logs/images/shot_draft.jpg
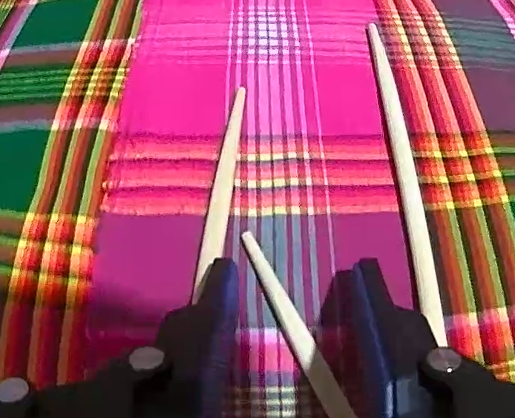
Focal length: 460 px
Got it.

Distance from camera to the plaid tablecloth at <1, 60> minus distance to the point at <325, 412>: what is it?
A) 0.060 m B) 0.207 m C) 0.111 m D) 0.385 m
A)
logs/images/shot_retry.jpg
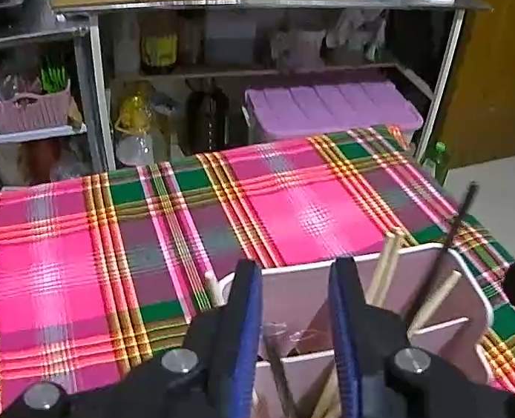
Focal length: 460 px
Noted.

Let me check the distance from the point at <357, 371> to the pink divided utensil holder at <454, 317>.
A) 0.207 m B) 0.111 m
A)
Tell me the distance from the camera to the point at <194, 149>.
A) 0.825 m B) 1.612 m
B)
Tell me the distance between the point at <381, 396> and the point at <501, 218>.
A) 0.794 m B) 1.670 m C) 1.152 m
B)
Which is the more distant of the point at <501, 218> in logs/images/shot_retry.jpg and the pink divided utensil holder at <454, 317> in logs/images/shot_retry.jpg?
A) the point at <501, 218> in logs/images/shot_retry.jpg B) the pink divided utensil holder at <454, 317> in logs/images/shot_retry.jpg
A)
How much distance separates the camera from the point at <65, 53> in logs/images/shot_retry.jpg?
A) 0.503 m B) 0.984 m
B)
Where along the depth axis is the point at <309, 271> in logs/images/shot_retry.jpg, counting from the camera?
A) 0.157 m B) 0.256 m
B)
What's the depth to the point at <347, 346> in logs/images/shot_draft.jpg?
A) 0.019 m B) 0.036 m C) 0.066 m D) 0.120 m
D)
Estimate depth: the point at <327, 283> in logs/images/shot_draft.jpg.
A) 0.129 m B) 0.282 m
A)
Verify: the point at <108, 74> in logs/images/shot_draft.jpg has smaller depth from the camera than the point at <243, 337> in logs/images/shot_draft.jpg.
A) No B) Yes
A)
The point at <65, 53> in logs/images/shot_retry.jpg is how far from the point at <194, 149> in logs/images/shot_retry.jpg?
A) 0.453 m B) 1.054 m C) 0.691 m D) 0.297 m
C)
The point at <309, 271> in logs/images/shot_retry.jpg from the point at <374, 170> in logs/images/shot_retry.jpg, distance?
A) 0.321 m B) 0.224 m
A)
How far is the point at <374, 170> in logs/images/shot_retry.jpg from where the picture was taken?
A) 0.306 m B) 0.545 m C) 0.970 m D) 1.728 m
B)
